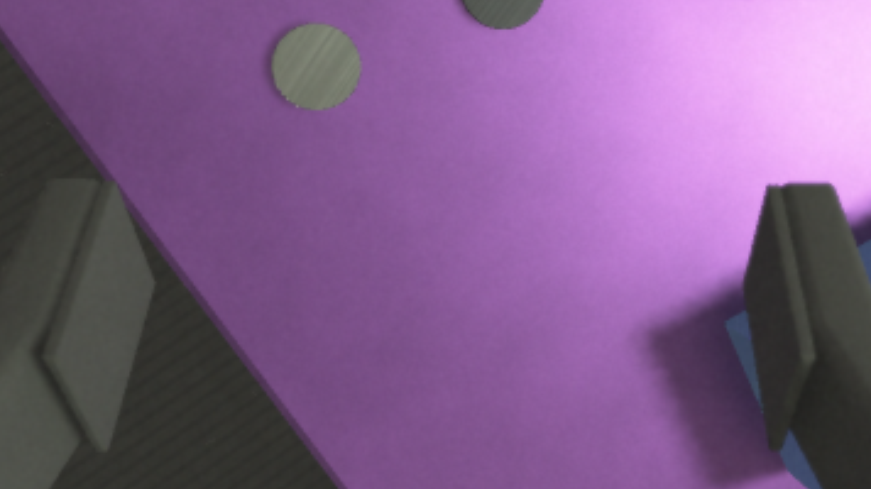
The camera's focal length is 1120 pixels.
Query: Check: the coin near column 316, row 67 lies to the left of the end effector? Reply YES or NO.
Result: YES
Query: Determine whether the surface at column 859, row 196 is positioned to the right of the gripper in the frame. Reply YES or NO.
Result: YES
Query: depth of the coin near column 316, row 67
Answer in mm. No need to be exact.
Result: 248 mm
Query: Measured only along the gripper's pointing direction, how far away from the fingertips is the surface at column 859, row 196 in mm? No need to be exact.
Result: 93 mm
